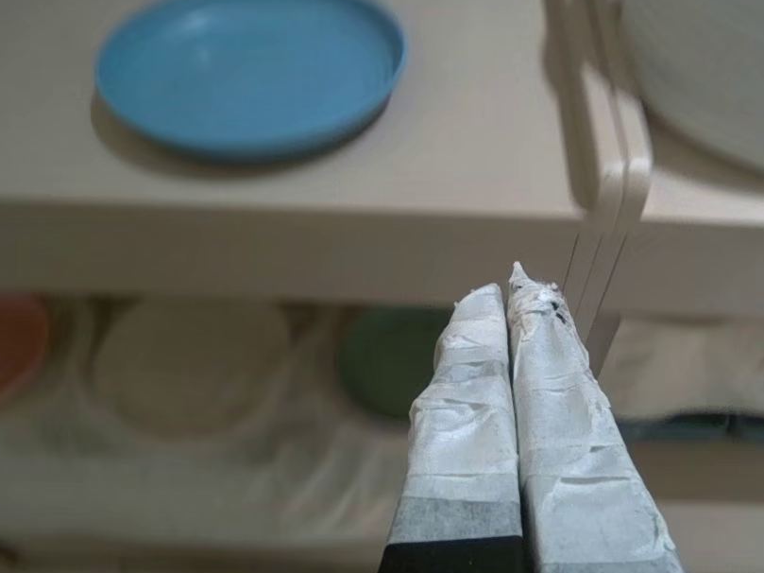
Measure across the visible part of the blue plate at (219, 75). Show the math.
Physical span ~ 19.1 cm
Endpoints: (95, 75), (398, 75)
Span in pixels = 398 - 95 = 303 px
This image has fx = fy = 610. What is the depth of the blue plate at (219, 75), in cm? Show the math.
Depth = focal length * physical span / span in pixels = 610 * 19.1 / 303 = 38.5 cm
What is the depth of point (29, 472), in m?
0.733
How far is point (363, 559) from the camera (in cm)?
108.9
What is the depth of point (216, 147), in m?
0.346
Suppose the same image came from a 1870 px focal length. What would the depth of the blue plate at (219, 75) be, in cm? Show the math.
Depth = focal length * physical span / span in pixels = 1870 * 19.1 / 303 = 117.9 cm
